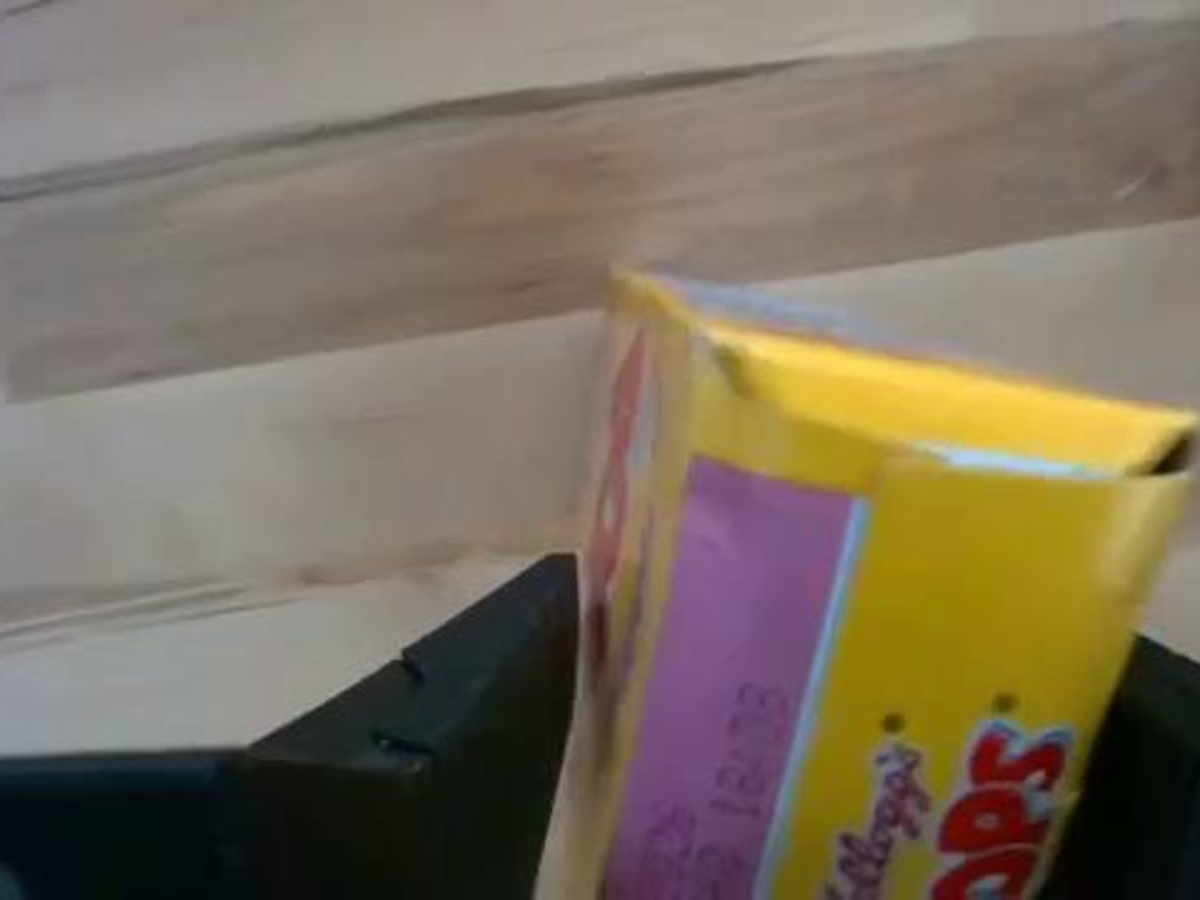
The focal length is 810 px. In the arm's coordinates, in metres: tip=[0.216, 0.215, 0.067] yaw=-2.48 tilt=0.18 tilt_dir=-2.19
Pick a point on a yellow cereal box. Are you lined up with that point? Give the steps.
Yellow cereal box: at (888, 623)
Spot straight below the gripper: (780, 590)
Gap right in the picture ≈ -0.004 m
Gap up in the picture ≈ 0.019 m (measured parallel to the ground, though from here the point appears below the landing spot)
Picture right, in the arm's axes = (cos(yaw), sin(yaw)) = (cos(-2.48), sin(-2.48)) = (-0.789, -0.614)
Picture up, in the arm's axes = (-sin(yaw), cos(yaw)) = (0.614, -0.789)
Move = gap right * picture right + gap up * picture up = -0.004 * (-0.789, -0.614) + 0.019 * (0.614, -0.789) = (0.015, -0.013) m
New position = tip + move = (0.216, 0.215) + (0.015, -0.013) = (0.231, 0.202) m
Distance to move = sqrt(0.015^2 + (-0.013)^2) = 0.01985 m
Lined up (within 0.02 m)? 0.01985 < 0.02, so yes
